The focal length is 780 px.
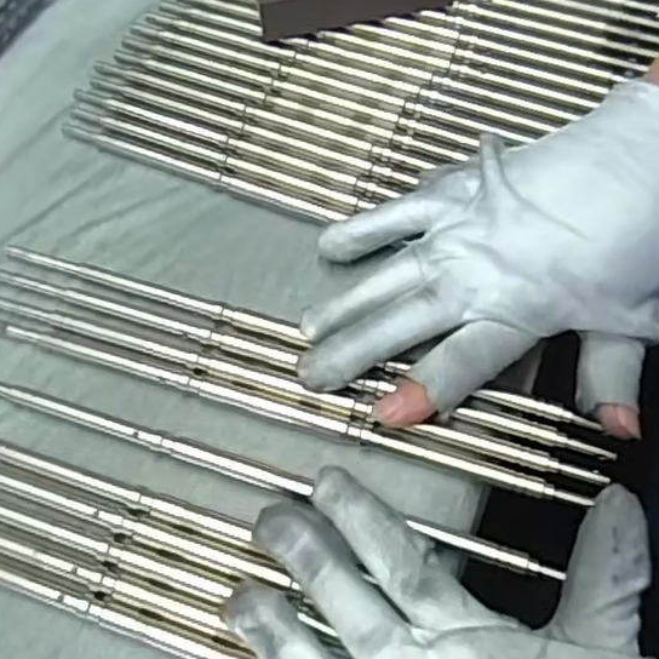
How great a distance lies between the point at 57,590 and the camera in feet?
0.915

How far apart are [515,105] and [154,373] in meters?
0.204

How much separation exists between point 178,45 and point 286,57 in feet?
0.191

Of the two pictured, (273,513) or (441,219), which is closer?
(273,513)

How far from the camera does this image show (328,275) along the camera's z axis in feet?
1.082

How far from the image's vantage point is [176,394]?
0.313 metres

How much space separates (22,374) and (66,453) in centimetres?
4.2

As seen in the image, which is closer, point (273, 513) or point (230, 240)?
point (273, 513)

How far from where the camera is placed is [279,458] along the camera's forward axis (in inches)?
11.86

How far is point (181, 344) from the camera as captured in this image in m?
0.320

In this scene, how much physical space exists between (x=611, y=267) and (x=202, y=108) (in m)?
0.208

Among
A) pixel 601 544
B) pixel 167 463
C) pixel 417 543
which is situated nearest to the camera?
pixel 601 544

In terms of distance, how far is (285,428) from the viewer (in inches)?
12.03

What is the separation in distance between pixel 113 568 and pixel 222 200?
0.539ft

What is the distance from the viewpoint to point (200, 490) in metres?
0.298

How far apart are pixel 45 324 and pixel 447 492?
17.8cm

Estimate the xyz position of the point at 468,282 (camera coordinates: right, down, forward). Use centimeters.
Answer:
(5.1, -1.7, 28.9)

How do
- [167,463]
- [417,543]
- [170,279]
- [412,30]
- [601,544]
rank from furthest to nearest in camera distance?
[412,30] > [170,279] > [167,463] > [417,543] > [601,544]

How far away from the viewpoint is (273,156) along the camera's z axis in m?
0.356

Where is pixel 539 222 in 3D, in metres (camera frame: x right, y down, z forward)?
(0.073, -0.038, 0.276)

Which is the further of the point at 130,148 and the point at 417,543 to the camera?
the point at 130,148

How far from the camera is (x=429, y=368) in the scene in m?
0.288

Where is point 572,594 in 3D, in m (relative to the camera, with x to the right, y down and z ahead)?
(0.072, 0.079, 0.243)
